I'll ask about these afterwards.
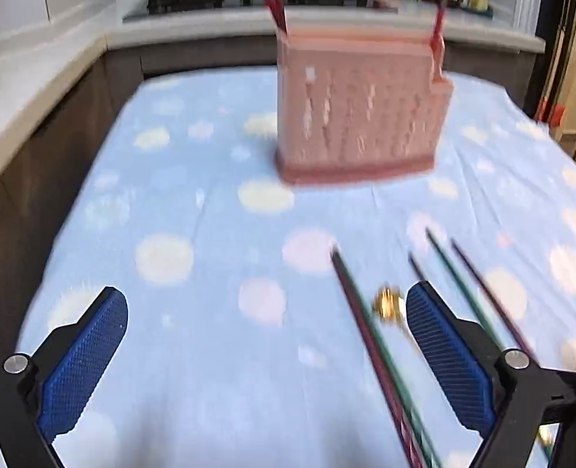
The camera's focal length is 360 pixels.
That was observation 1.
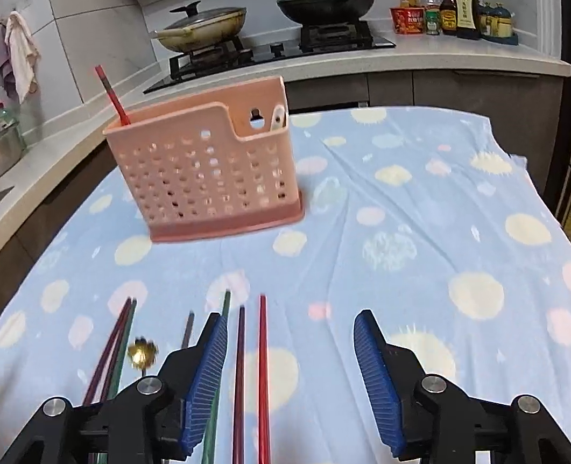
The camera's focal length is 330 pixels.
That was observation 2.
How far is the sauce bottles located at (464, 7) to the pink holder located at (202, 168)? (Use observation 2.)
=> About 109.1 centimeters.
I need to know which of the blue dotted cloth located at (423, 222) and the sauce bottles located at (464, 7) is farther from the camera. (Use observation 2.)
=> The sauce bottles.
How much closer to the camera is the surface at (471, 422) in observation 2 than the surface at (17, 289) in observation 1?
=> 32.2 centimeters.
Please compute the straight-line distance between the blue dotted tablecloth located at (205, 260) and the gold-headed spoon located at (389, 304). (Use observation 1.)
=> About 14.8 centimeters.
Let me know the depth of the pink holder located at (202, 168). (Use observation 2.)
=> About 31.6 centimeters.
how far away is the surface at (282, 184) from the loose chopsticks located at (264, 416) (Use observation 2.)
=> About 22.2 centimeters.
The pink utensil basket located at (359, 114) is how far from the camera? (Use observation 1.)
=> About 31.5 centimeters.
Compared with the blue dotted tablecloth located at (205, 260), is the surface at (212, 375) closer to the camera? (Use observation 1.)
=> Yes.
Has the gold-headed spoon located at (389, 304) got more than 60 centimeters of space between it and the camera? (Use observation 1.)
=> No.
